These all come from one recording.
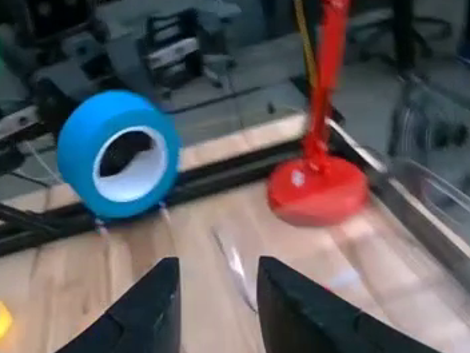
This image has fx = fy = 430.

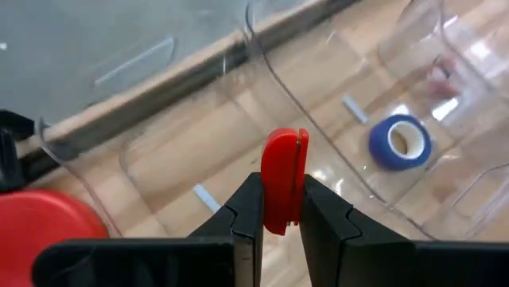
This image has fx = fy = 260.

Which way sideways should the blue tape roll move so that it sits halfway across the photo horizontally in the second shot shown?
left

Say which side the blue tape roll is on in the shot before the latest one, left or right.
left

